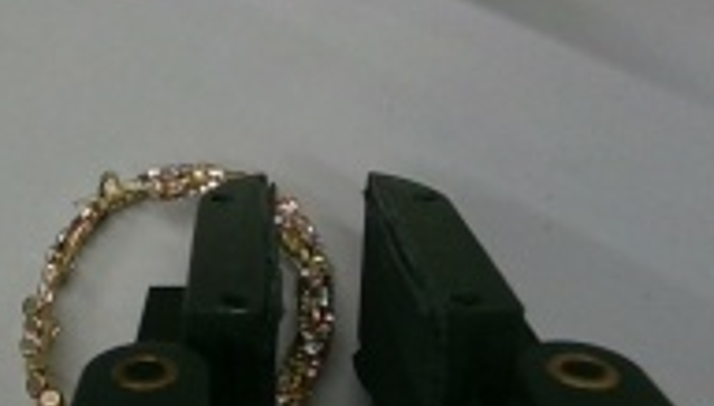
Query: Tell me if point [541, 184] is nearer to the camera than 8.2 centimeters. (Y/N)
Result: N
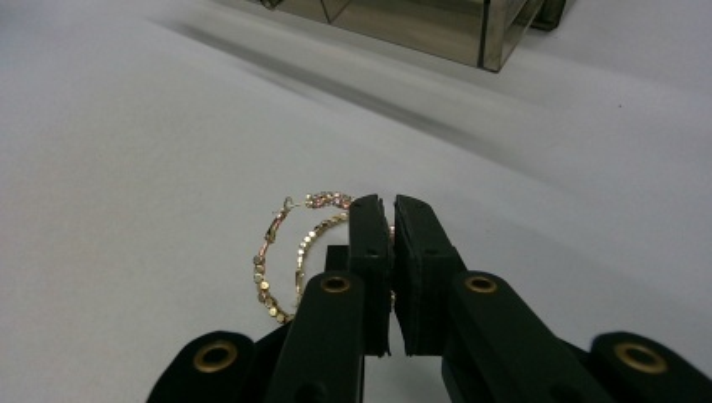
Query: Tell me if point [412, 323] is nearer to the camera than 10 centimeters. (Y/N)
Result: Y
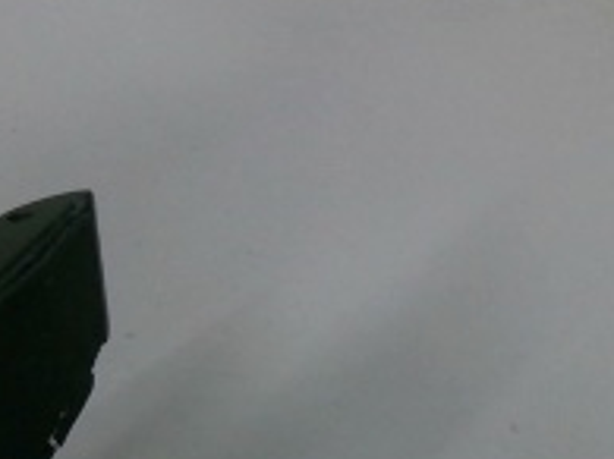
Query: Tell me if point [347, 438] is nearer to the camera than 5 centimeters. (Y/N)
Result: N
